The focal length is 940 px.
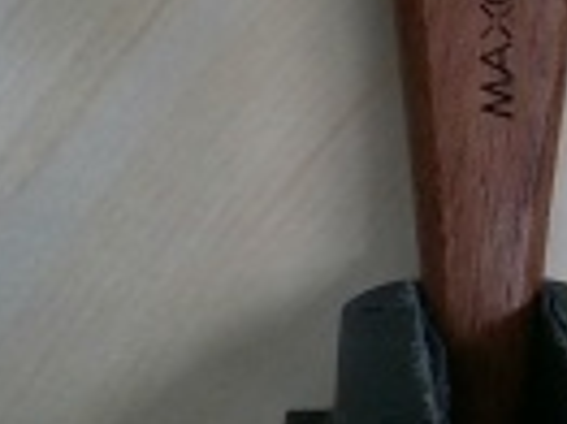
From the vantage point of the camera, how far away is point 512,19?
9.2 centimetres

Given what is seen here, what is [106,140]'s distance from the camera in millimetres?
118

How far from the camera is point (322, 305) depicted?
117mm

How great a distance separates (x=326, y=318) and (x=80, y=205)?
3.3 centimetres

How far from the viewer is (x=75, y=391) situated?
116 millimetres

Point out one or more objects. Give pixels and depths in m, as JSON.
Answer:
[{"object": "reddish-brown wooden spoon", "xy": [491, 23], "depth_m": 0.092}]

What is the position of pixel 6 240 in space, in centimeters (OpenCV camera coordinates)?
(-3.3, 0.4, 11.7)

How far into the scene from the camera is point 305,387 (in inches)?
4.56

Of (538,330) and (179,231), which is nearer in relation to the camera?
(538,330)

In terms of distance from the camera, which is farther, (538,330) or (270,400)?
(270,400)

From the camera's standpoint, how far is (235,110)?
0.389 ft

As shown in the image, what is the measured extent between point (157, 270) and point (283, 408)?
23mm

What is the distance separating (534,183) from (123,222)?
51 millimetres

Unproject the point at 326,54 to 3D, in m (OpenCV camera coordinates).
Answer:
(0.006, -0.019, 0.119)

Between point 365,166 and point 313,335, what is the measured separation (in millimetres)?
22

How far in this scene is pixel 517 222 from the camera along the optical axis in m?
0.092

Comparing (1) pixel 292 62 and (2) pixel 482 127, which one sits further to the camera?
(1) pixel 292 62

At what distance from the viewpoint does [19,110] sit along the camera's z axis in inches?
4.66
